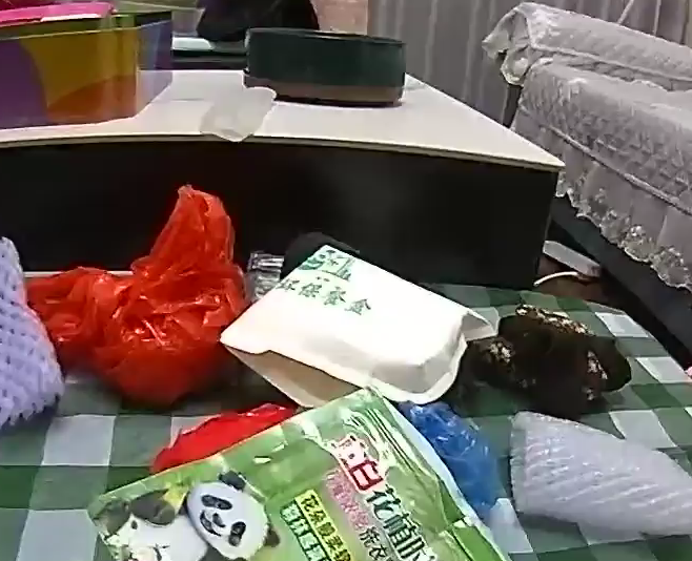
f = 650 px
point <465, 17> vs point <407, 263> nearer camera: point <407, 263>
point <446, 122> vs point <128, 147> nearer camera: point <128, 147>
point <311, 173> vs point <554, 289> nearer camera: point <311, 173>
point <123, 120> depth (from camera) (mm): 424
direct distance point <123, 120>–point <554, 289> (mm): 1065
